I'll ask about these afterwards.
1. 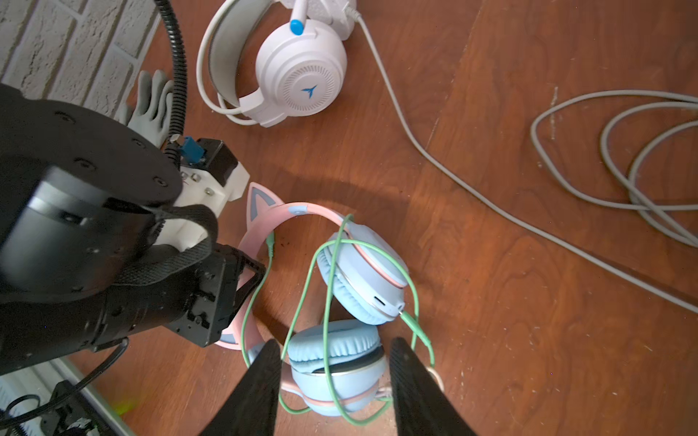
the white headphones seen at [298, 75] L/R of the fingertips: Left.
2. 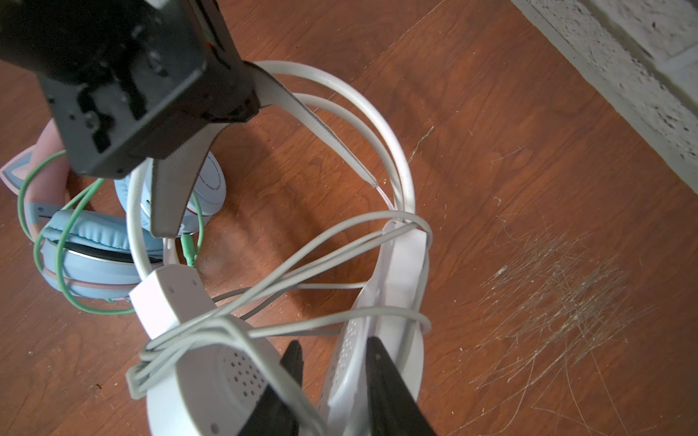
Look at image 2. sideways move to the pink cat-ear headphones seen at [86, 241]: Left: 0.181m.
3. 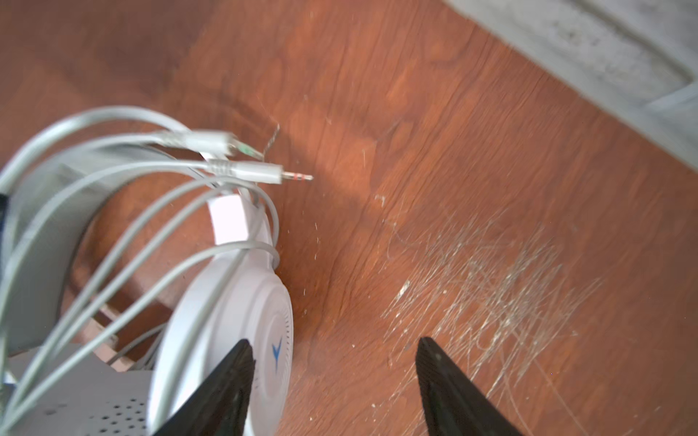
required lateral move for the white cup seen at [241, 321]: Left.
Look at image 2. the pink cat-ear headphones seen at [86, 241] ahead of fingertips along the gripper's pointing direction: 0.093m.
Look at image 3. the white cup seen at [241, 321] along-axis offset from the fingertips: 0.014m.
